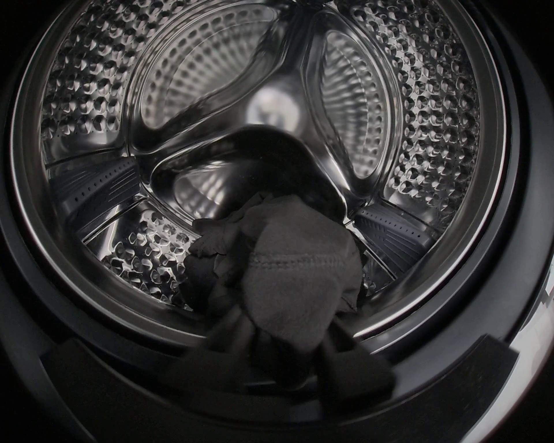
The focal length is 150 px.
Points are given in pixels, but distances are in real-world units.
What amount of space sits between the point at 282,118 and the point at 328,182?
0.455ft

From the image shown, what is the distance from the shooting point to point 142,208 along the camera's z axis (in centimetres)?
19.1

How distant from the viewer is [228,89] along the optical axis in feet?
0.525

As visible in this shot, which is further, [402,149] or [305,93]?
[402,149]

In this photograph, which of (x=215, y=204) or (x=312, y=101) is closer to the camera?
(x=312, y=101)

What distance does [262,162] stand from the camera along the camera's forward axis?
240 mm

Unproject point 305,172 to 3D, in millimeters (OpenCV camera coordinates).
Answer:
(50, -85, 251)

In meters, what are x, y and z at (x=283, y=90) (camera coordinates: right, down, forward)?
(0.009, -0.177, 0.163)

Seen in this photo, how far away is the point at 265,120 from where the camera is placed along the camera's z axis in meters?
0.183

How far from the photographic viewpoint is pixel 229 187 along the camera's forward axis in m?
0.269

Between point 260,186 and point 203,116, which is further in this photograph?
point 260,186

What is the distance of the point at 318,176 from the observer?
0.838ft

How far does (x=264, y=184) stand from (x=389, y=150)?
0.885 ft

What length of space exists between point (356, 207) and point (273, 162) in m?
0.192

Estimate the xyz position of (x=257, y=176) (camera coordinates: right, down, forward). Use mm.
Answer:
(-33, -78, 257)

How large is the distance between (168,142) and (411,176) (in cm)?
42.8

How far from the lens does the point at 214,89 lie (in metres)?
0.163

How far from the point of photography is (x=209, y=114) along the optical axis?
175mm

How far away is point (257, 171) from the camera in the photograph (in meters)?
0.249

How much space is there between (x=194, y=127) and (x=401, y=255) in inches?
13.87

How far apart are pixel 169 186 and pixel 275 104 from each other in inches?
8.91
